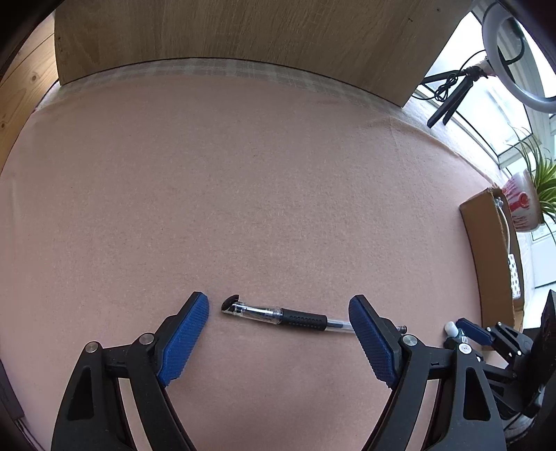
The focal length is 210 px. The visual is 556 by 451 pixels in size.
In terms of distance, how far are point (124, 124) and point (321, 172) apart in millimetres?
178

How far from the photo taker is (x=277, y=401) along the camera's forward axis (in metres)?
0.108

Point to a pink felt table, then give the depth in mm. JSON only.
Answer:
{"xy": [243, 191], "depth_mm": 143}

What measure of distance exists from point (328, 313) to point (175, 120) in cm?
19.2

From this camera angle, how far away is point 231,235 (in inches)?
5.19

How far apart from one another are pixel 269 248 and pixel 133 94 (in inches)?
8.03

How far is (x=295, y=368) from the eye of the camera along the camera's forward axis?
119mm

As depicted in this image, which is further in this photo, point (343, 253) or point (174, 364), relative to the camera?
point (343, 253)

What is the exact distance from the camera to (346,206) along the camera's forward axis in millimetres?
165

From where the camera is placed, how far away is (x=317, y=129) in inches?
7.21

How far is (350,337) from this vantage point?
135 mm

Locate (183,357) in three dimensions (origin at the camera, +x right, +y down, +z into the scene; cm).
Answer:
(-4.2, 5.3, 7.6)

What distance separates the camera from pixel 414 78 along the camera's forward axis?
0.216 m

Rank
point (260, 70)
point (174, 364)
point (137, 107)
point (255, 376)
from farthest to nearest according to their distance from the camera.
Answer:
1. point (260, 70)
2. point (137, 107)
3. point (255, 376)
4. point (174, 364)

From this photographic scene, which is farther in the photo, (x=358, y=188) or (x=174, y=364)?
(x=358, y=188)

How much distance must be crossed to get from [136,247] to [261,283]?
82mm

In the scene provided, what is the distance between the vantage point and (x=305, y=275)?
139 mm

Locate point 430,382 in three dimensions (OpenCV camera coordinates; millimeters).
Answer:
(163, 158, 144)

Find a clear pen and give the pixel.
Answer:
(288, 316)
